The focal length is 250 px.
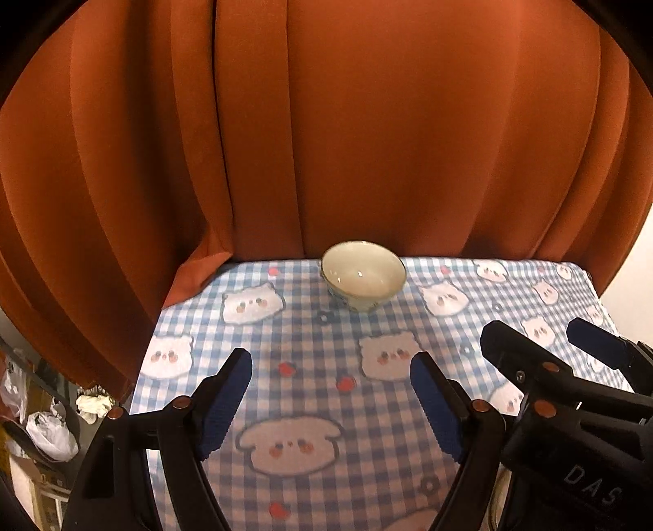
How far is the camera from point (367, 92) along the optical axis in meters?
0.258

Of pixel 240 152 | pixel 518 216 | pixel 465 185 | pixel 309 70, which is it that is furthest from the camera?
pixel 518 216

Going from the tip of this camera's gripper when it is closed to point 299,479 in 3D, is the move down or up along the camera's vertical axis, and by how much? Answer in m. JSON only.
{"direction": "down", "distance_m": 0.177}

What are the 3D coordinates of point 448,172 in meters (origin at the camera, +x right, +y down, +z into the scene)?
(0.200, -0.187, 0.356)

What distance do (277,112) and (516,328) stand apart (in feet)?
1.727

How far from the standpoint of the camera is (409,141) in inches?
12.40

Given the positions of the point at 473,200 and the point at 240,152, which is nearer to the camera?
the point at 240,152

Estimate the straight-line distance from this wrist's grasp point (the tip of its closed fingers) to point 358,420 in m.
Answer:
0.191

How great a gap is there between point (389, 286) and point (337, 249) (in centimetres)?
9.9

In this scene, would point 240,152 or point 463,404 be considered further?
point 240,152

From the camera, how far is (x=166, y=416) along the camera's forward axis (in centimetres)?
6.4

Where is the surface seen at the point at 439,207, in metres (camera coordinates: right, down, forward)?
(0.201, -0.140, 0.410)

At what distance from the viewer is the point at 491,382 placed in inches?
11.82

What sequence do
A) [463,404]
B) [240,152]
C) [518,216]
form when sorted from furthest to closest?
[518,216], [240,152], [463,404]

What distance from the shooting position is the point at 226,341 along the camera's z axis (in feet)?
1.103

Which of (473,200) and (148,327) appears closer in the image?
(473,200)

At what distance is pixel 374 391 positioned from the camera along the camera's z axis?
0.973 feet

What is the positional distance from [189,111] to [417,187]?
0.358 metres

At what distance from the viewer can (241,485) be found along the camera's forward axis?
199 millimetres

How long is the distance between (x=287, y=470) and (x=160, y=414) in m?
0.222

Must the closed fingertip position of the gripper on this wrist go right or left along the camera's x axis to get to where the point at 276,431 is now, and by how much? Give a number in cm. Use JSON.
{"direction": "left", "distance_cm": 6.0}

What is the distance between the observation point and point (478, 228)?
1.477ft

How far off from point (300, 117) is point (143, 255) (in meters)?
0.352

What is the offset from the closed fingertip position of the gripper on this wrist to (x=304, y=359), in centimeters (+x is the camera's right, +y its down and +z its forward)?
(-3.3, 6.5, 19.6)

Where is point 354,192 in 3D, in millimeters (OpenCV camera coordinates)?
(40, -146, 376)

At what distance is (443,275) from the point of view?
0.467 m

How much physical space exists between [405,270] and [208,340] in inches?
12.11
